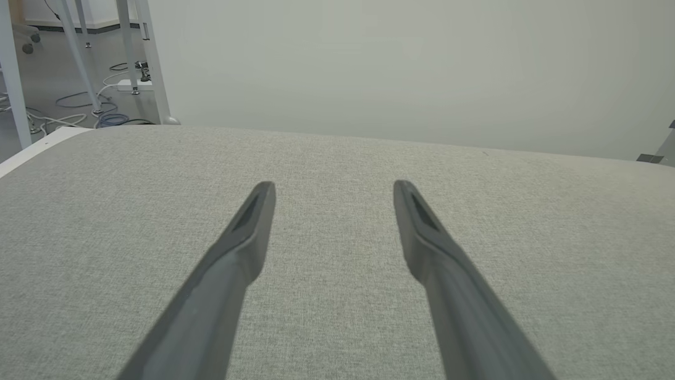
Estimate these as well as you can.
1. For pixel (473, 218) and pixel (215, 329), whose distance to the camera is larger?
pixel (473, 218)
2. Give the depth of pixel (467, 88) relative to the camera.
approx. 64.1 centimeters
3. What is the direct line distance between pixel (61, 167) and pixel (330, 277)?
approx. 35.1 centimeters
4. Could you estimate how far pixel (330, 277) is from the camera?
approx. 24.5 centimeters
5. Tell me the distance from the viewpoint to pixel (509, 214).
approx. 33.2 centimeters
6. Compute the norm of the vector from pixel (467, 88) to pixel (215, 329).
approx. 69.7 centimeters
